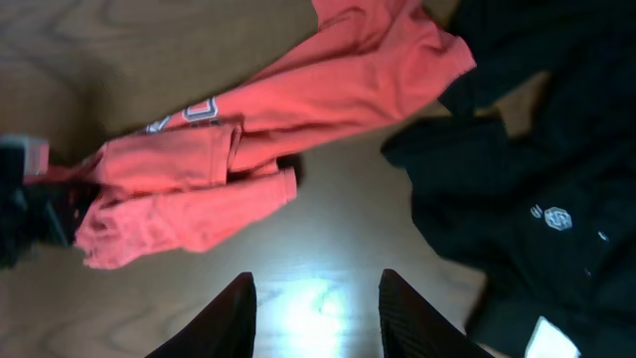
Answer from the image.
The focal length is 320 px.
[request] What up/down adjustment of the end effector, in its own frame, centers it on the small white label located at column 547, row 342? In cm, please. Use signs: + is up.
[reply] -27.5
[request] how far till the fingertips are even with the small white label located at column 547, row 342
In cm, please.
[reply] 20.2
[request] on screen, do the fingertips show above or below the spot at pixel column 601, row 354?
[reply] above
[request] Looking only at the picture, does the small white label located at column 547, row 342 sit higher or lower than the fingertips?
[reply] lower
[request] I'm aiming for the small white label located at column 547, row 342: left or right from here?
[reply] right
